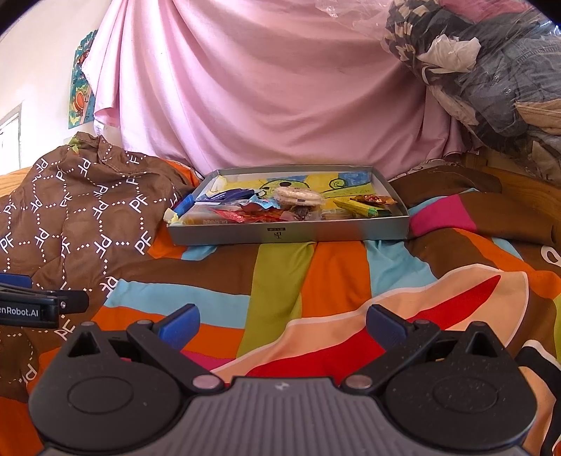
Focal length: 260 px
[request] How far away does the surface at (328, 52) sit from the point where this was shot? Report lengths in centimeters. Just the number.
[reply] 47.9
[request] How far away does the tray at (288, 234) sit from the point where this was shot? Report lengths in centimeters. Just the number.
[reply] 34.6
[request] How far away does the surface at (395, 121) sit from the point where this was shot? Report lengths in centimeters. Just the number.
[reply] 51.2
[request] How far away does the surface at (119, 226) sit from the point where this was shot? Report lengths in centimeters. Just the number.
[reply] 34.8
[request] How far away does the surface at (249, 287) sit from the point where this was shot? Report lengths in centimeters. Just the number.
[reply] 30.5
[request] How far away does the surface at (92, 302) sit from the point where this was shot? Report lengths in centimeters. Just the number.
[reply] 27.0
